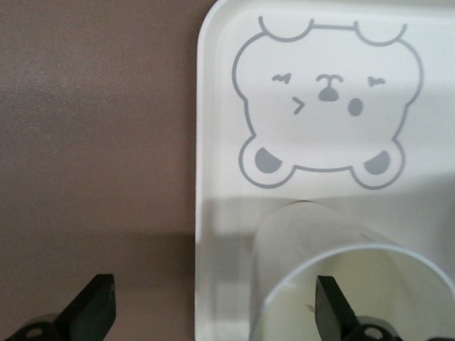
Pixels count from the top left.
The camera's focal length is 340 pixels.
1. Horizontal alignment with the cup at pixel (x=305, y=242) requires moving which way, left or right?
Right, I think.
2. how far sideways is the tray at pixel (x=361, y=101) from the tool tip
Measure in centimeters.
Close to 7.8 centimeters to the right.
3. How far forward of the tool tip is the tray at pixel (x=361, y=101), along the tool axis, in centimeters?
The tray at pixel (x=361, y=101): 2.8 centimeters.
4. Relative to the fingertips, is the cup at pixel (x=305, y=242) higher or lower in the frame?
The cup at pixel (x=305, y=242) is higher in the frame.
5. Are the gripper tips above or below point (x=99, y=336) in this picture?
The gripper tips appear above point (x=99, y=336) in the picture.
